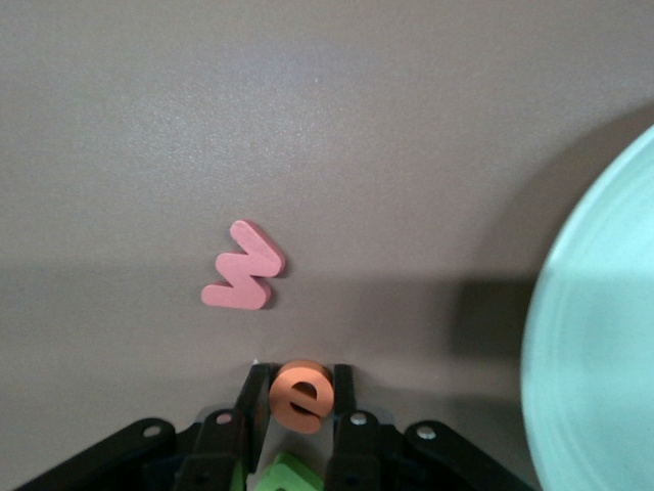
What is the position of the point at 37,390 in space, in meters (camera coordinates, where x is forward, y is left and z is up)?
(0.170, 0.127, -0.062)

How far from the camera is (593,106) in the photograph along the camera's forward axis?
0.14 m

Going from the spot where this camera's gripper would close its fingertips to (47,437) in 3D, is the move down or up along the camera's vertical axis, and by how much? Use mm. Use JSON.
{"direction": "down", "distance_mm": 23}

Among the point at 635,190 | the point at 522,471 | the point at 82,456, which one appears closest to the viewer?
the point at 82,456

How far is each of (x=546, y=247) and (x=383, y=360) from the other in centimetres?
7.5

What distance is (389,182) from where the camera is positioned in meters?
0.15

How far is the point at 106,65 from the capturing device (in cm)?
15.8

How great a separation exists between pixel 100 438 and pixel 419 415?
13.6cm

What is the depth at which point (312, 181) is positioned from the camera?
15.3 centimetres

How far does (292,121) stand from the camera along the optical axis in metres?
0.15

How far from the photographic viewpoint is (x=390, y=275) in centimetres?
15.3

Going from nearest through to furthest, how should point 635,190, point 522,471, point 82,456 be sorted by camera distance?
1. point 82,456
2. point 635,190
3. point 522,471

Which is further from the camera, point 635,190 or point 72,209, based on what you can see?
point 72,209

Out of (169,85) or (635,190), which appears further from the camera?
(169,85)

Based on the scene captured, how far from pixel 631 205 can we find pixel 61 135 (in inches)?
8.56

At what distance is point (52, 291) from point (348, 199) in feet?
0.43

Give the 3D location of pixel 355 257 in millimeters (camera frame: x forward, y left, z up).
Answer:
(154, -10, -4)

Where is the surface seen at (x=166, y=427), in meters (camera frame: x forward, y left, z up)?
(0.113, 0.047, -0.052)

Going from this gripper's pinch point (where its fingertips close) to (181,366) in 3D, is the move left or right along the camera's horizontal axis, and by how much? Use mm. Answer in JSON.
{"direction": "left", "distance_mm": 51}

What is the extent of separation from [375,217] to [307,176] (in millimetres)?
31

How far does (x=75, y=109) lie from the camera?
160mm

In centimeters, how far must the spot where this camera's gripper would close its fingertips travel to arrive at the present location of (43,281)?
12.0

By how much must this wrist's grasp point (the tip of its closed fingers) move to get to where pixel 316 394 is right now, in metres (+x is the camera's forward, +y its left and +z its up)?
(-0.010, -0.006, 0.002)

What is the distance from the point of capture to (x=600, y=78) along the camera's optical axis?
0.463 feet

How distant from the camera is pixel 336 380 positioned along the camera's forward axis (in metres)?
0.14

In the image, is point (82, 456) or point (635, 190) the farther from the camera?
point (635, 190)

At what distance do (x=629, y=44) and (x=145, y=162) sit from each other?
186mm
